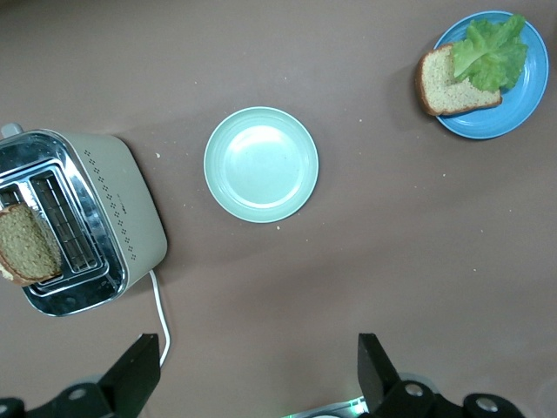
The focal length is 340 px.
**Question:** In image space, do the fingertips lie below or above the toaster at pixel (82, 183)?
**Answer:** The fingertips appear below the toaster at pixel (82, 183) in the photo.

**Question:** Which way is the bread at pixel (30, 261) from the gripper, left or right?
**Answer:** Left, that's it.

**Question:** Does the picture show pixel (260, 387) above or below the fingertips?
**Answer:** Pixel (260, 387) appears below the fingertips in the picture.

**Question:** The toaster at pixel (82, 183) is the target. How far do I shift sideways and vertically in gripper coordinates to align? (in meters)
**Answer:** It's 0.250 m left and 0.076 m up.

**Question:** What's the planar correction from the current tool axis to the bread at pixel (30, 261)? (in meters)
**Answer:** You'd move 0.319 m left and 0.026 m down.

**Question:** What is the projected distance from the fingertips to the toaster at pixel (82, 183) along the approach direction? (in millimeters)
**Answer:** I'd say 280 mm.

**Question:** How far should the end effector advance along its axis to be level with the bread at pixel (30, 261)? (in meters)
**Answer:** That'd be 0.272 m.

